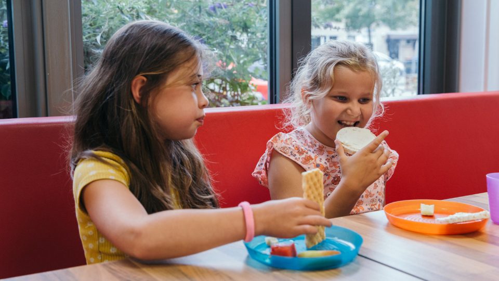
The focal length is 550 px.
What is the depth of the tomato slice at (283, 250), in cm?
96.4
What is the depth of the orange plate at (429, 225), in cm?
126.2
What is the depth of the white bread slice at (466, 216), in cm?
114.6
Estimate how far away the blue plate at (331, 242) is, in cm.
99.2
